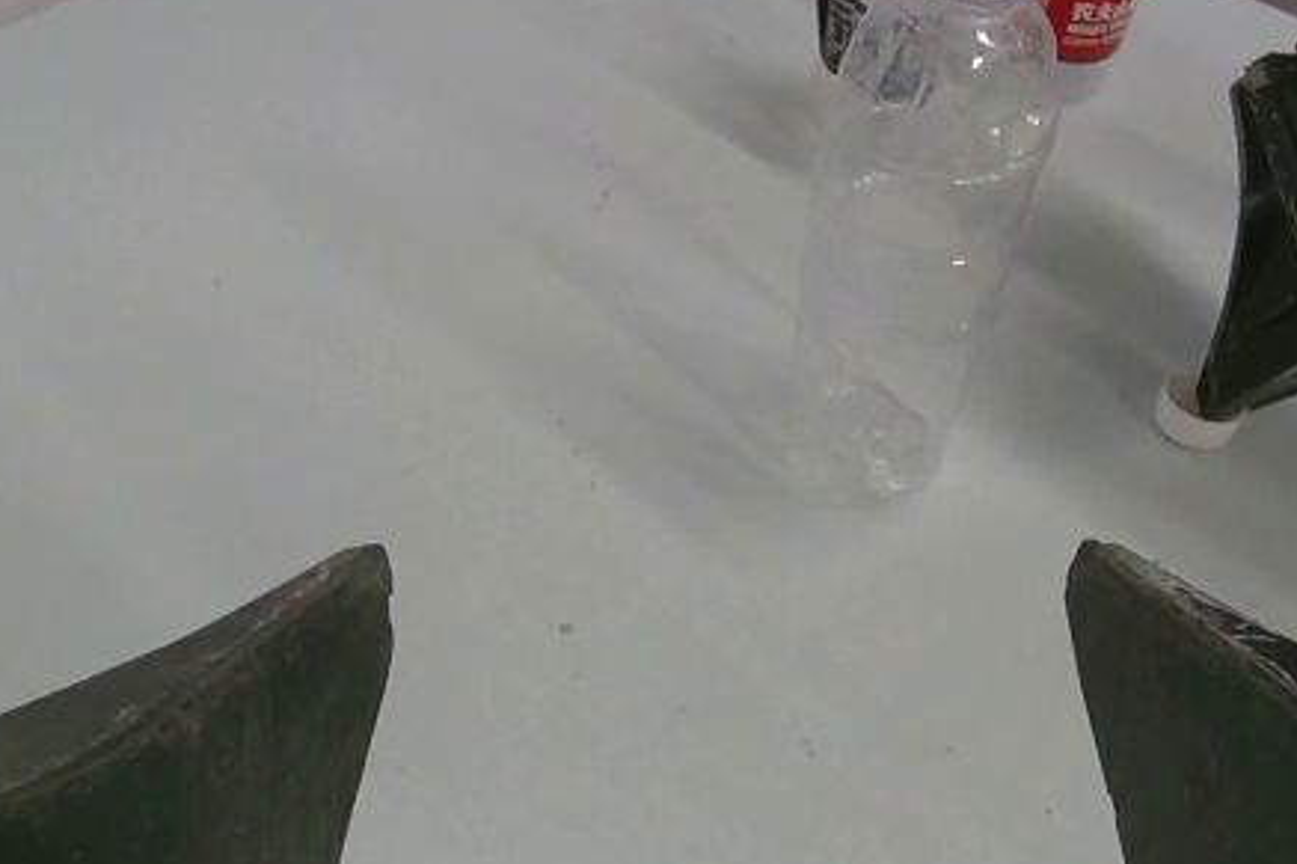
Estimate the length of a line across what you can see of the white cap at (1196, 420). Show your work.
True span ~ 3.1 cm
Endpoints: (1158, 391), (1226, 443)
Apparent span = sqrt((1226 - 1158)**2 + (443 - 391)**2) = 86 px
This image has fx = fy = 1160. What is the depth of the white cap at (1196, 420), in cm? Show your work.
Depth = focal length * true span / apparent span = 1160 * 3.1 / 86 = 41.8 cm
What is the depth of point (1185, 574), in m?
0.39
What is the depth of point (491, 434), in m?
0.42
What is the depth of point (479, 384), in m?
0.43
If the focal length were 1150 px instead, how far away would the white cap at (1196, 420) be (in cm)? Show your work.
Depth = focal length * true span / apparent span = 1150 * 3.1 / 86 = 41.5 cm
